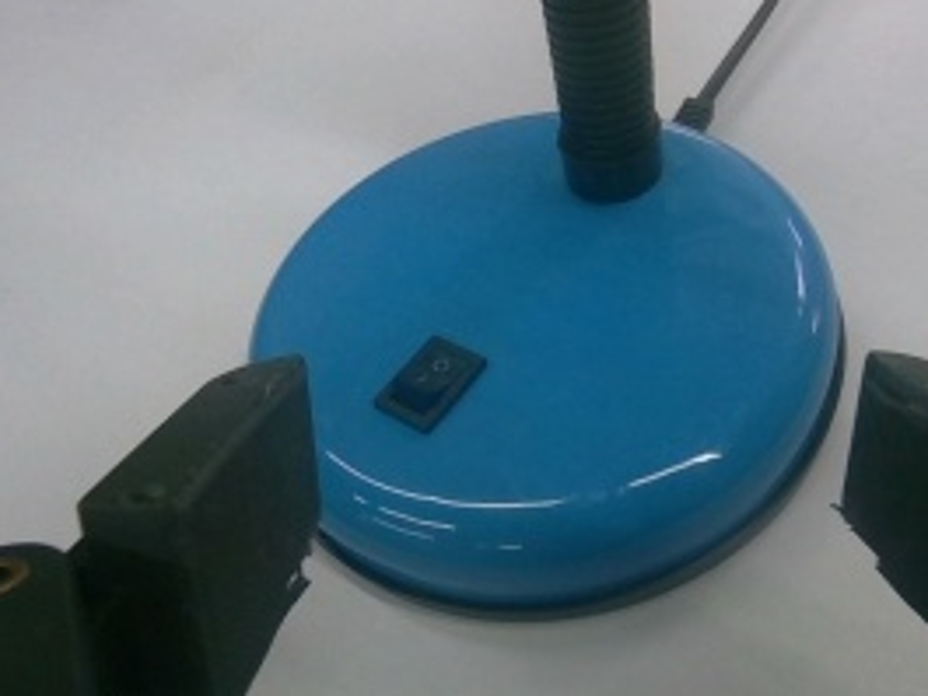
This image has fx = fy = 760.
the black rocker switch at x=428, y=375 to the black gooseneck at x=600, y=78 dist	73 mm
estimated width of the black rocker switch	20 mm
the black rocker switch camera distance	161 mm
